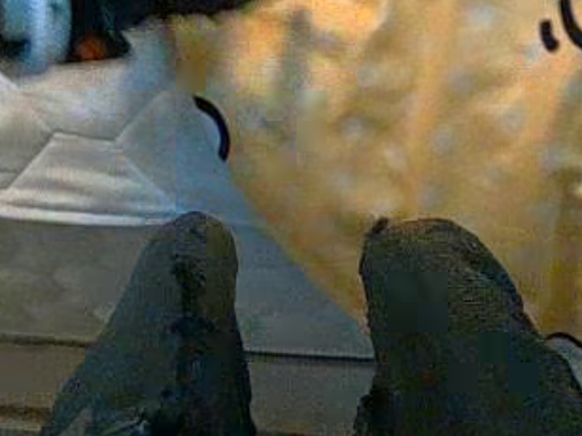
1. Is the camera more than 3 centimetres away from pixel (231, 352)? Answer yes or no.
Yes.
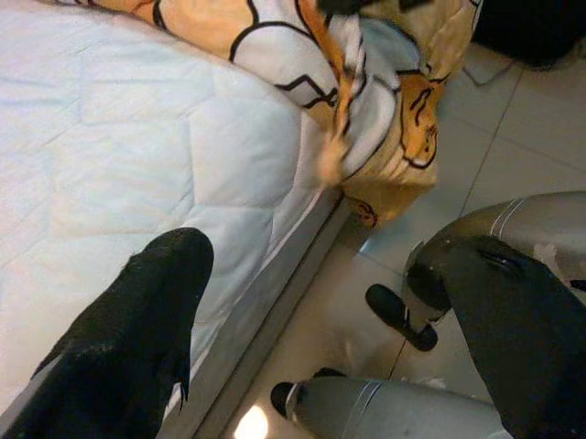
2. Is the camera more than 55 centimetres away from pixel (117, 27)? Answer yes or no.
No.
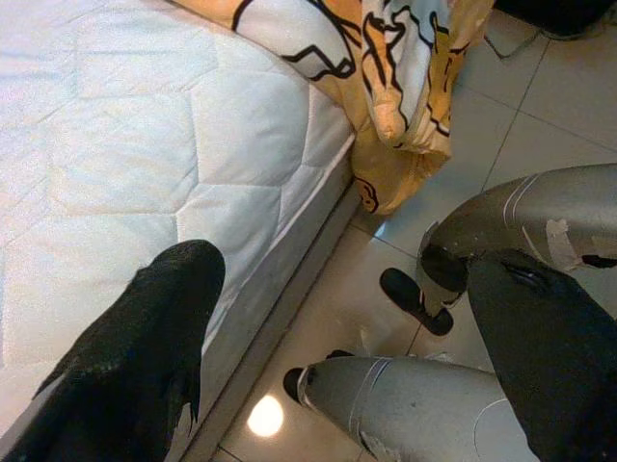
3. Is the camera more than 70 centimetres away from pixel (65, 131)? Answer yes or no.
No.
